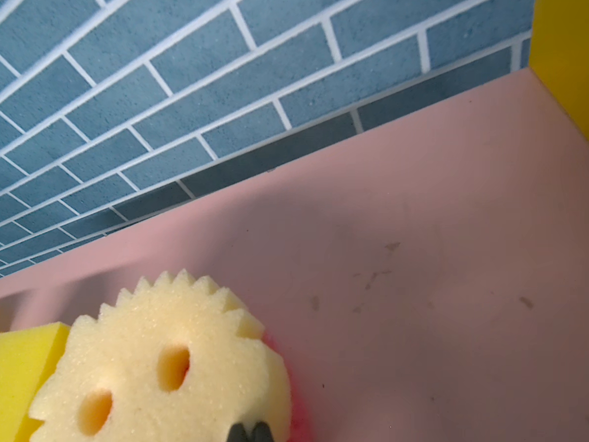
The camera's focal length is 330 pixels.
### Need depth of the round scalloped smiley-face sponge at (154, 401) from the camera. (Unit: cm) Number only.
9.1

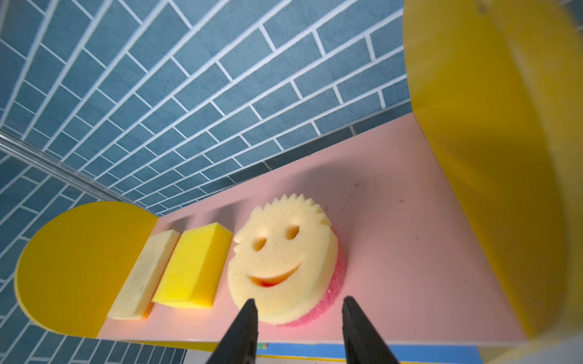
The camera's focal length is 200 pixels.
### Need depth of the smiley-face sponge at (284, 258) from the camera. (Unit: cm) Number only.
16.3

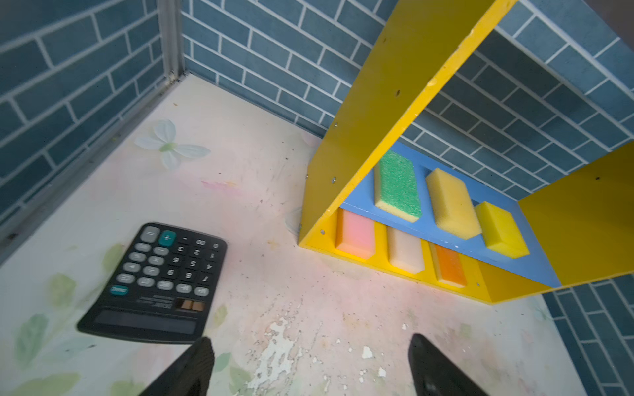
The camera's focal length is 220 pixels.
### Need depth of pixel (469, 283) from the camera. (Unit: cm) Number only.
53.7

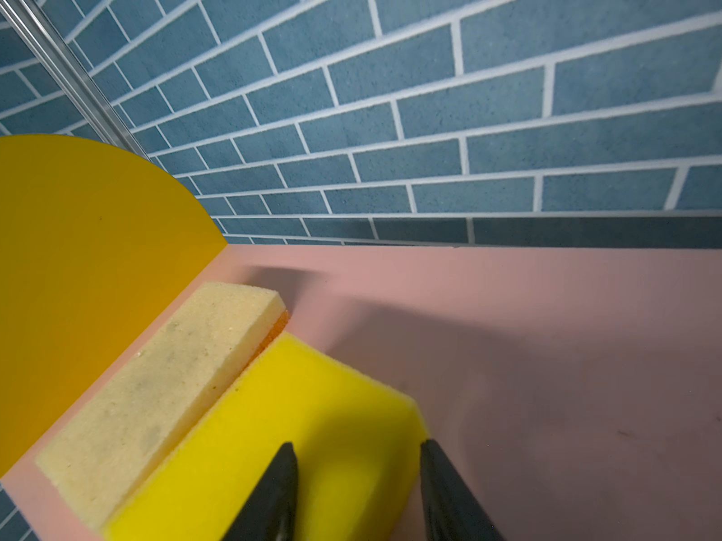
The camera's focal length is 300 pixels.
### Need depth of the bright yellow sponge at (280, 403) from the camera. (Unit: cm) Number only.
10.3

